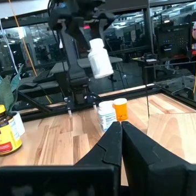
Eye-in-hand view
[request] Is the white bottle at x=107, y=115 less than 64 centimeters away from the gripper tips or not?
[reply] Yes.
